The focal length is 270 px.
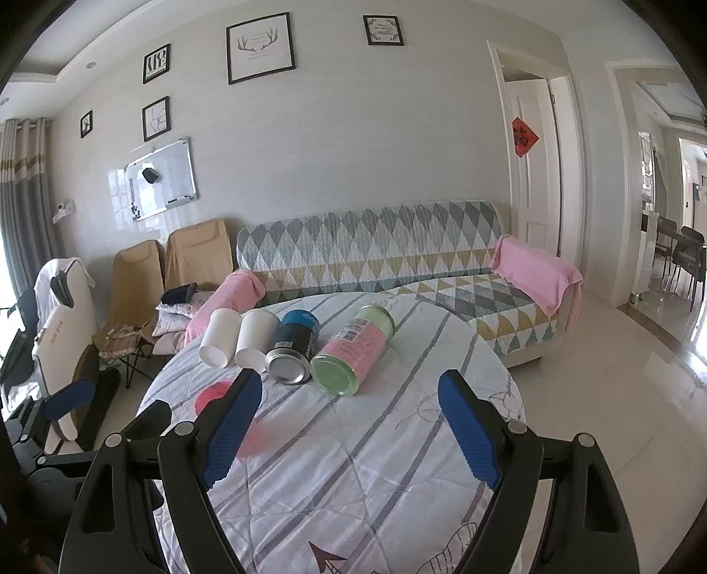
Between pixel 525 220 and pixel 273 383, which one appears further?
pixel 525 220

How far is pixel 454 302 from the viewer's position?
1211 mm

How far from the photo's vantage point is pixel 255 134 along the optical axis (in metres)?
1.30

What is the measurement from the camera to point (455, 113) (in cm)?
131.2

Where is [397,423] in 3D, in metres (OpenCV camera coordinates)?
(0.053, 0.130, 0.270)

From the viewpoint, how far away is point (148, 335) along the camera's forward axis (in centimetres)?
119.6

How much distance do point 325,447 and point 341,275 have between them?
3.995 ft

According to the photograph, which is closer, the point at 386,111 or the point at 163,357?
the point at 386,111

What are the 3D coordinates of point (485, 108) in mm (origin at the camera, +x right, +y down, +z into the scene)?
(911, -1287, 1290)

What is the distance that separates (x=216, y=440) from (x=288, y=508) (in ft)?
0.61

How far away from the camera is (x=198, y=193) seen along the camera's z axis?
140.9 centimetres

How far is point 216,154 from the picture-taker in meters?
1.32

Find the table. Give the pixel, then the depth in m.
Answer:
(354, 477), 0.215 m

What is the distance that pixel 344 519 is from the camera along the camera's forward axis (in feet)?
0.58

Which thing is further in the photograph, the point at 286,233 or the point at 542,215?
the point at 542,215

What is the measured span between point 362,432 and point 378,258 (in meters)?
1.23

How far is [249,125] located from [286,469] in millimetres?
1678

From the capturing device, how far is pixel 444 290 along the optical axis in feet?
4.35
